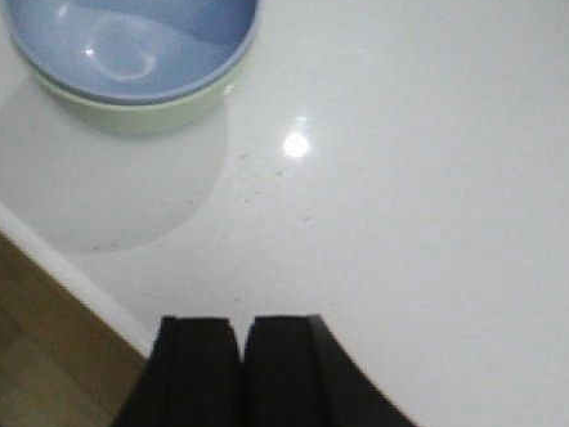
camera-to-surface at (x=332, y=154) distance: 37.9 cm.
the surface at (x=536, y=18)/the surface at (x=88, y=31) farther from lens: The surface at (x=536, y=18).
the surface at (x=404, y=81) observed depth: 41.2 cm.
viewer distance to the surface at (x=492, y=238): 37.0 cm.
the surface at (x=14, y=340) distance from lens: 106.2 cm.
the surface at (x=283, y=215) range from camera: 35.7 cm.
